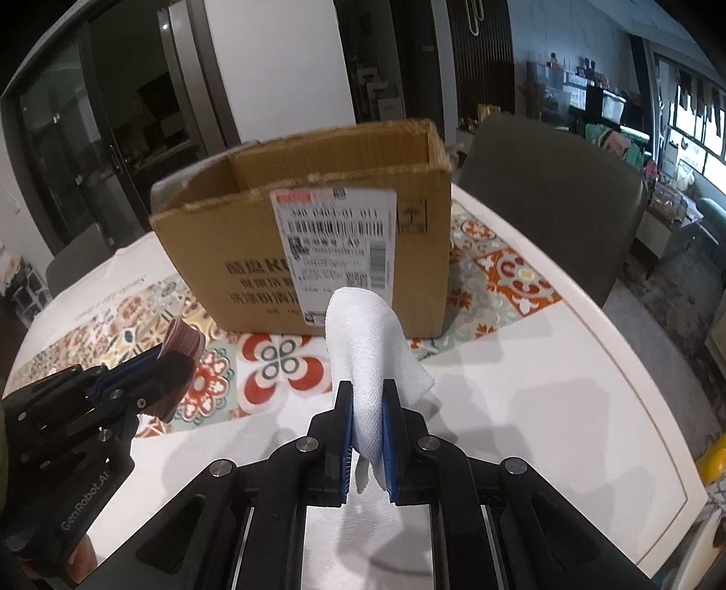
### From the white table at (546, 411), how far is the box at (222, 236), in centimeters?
Around 26.7 cm.

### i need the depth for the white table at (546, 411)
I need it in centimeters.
Maybe 16.9 cm.

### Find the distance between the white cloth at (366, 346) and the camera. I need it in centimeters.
The depth is 11.1 cm.

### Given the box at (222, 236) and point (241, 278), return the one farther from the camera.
I'd go with point (241, 278).

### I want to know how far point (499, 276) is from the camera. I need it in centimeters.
Roughly 27.5 cm from the viewpoint.

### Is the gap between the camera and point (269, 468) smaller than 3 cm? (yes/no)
no

